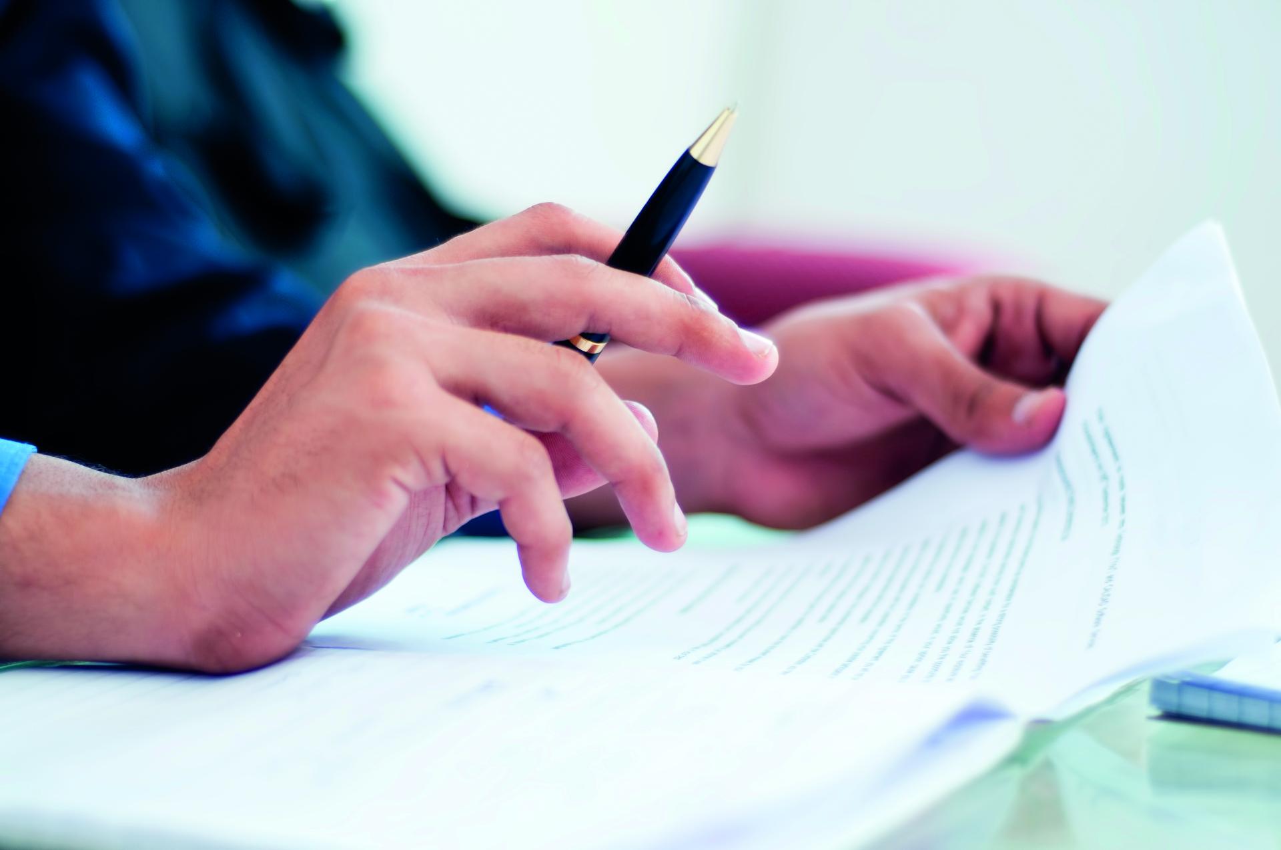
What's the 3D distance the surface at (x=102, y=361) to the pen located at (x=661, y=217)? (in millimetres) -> 188mm
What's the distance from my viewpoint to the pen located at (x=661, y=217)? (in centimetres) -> 28.7cm
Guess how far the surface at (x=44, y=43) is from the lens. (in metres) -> 0.419m
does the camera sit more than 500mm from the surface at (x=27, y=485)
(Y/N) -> N
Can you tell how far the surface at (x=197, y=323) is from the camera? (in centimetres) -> 38.9cm
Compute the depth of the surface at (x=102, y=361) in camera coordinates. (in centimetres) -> 38.0cm
